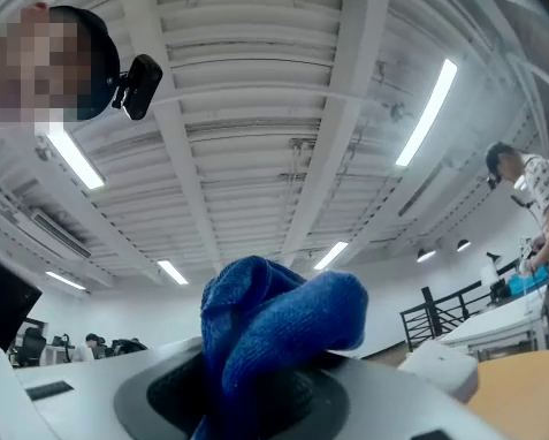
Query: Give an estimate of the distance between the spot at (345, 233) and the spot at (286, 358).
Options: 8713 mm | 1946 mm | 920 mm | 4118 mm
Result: 4118 mm
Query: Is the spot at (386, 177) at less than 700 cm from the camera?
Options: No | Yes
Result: Yes
